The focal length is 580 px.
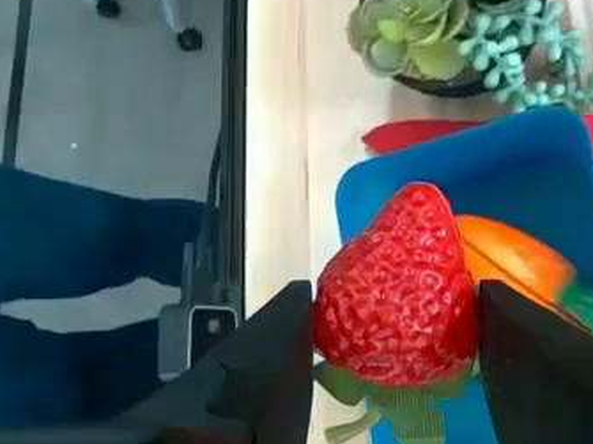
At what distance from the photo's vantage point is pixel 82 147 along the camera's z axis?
1.79 metres

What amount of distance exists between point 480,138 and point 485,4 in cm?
6.5

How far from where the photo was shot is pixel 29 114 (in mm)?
1945

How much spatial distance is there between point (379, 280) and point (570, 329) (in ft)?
0.10

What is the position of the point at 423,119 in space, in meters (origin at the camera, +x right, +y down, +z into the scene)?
(0.081, -0.065, 0.355)

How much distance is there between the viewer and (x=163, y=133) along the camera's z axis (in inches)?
63.89

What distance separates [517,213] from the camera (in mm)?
313

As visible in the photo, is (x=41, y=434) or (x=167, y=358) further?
(x=167, y=358)

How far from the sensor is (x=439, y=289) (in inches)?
3.65

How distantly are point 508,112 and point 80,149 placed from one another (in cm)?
165.9

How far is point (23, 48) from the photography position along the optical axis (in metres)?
2.02

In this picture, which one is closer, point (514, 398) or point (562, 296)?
point (514, 398)

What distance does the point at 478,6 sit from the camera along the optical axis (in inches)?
10.75

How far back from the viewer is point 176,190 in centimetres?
156.4

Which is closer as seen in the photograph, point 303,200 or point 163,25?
point 303,200

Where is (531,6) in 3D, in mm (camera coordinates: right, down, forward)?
(115, -105, 267)

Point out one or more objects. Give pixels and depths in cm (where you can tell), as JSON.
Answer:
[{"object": "carrot", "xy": [514, 269]}, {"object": "blue floor", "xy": [523, 190], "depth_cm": 31.0}, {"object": "red strawberry", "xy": [393, 292], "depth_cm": 9.3}]

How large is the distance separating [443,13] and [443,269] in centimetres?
22.0
